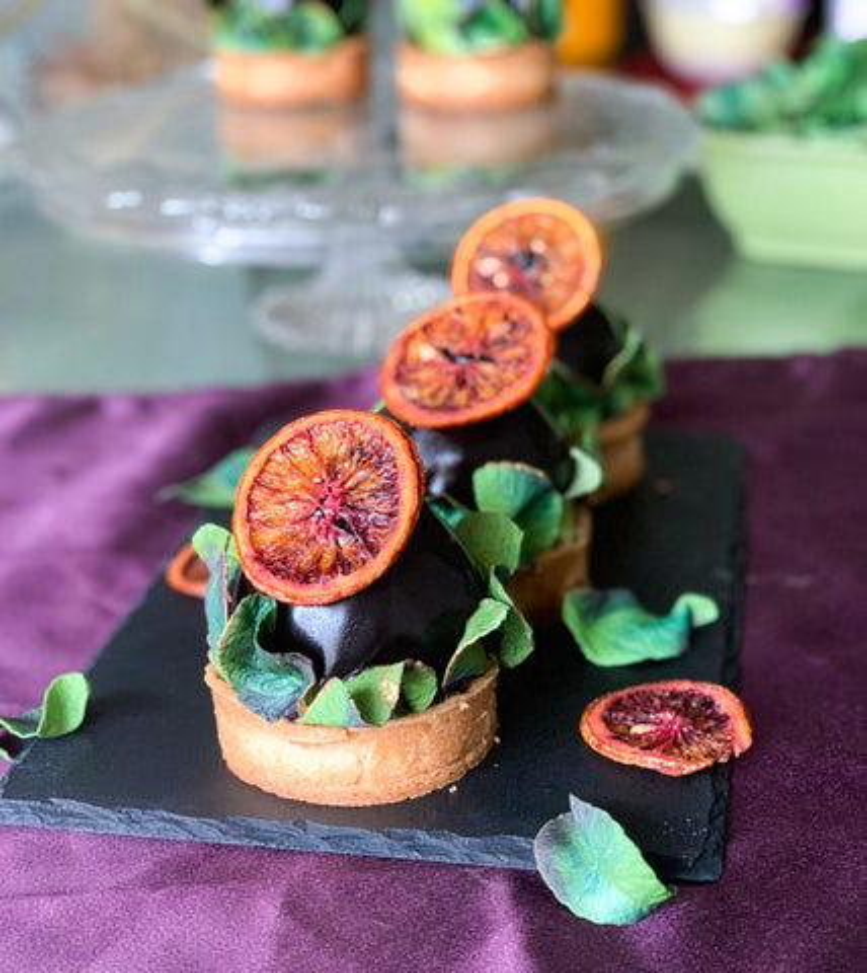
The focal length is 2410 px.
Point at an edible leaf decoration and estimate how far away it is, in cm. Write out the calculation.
Pixel: (633, 625)
Endpoints: (566, 625), (714, 621)
Size in the image = √((714 - 566)² + (625 - 621)²) = 148 px
Real size ≈ 4.6 cm
Distance = focal length · real size / size in the image = 2410 · 4.6 / 148 = 74.9 cm
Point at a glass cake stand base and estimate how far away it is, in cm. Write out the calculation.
Pixel: (349, 303)
Endpoints: (254, 329), (444, 276)
Size in the image = √((444 - 254)² + (329 - 276)²) = 197 px
Real size ≈ 9.9 cm
Distance = focal length · real size / size in the image = 2410 · 9.9 / 197 = 121.1 cm
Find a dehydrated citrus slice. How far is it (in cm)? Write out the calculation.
Pixel: (327, 505)
Endpoints: (258, 588), (398, 424)
Size in the image = √((398 - 258)² + (588 - 424)²) = 216 px
Real size ≈ 5.8 cm
Distance = focal length · real size / size in the image = 2410 · 5.8 / 216 = 64.7 cm
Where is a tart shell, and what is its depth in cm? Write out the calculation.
Pixel: (357, 749)
Endpoints: (223, 755), (493, 742)
Size in the image = √((493 - 223)² + (755 - 742)²) = 270 px
Real size ≈ 7.4 cm
Distance = focal length · real size / size in the image = 2410 · 7.4 / 270 = 66.1 cm
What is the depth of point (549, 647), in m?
0.745
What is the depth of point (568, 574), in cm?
76.4
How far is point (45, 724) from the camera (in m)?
0.697
